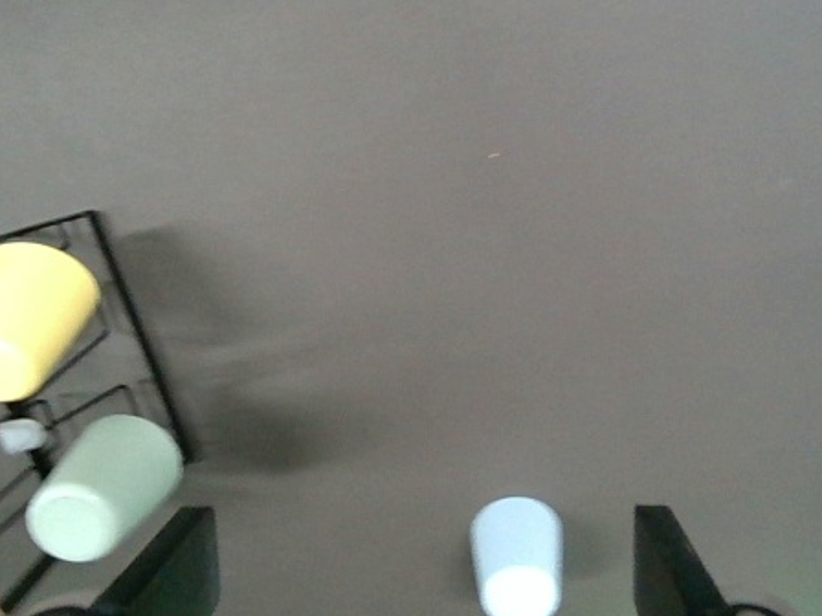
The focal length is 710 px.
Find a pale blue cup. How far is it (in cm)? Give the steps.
Location: (518, 560)
Edges: (472, 562), (562, 562)
Apparent span = 562 - 472 = 90 px
Actual span ≈ 7.2 cm
Distance from the camera = focal length * actual span / apparent span = 710 * 7.2 / 90 = 56.8 cm
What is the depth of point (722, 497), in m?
0.62
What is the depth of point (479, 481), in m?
0.62
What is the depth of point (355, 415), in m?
0.60
